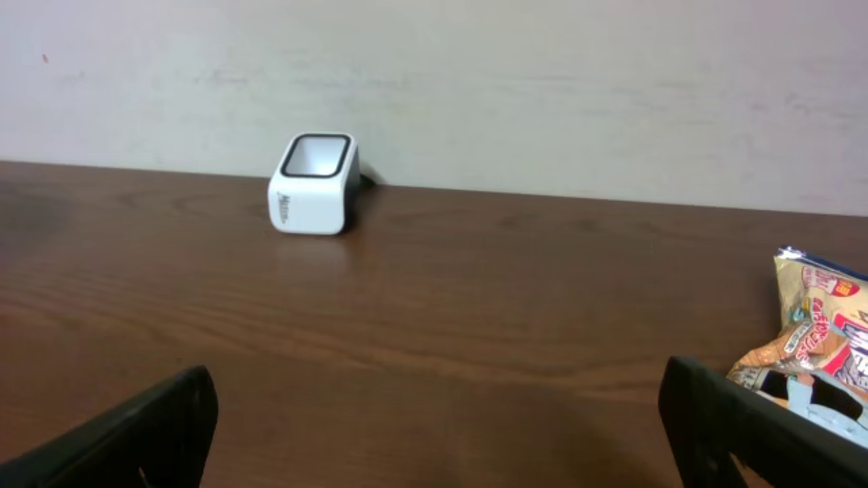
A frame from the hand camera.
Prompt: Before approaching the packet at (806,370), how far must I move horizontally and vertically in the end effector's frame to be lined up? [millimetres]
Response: It's 237 mm to the right and 117 mm down in the gripper's frame.

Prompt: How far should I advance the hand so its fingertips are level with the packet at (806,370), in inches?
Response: It's 5.8 in.

